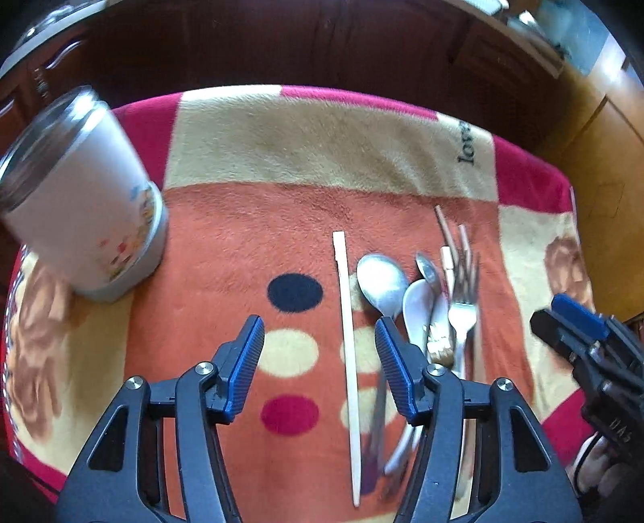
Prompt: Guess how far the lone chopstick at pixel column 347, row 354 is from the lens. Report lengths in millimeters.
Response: I'd say 151 millimeters.

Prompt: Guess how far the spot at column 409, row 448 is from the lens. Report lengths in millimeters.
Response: I'd say 126 millimeters.

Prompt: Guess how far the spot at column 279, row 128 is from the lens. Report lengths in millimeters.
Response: I'd say 186 millimeters.

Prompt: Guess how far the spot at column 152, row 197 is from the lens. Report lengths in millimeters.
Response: I'd say 144 millimeters.

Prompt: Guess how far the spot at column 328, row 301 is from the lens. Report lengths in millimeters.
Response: I'd say 165 millimeters.

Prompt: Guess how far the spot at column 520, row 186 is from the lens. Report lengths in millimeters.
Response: I'd say 227 millimeters.

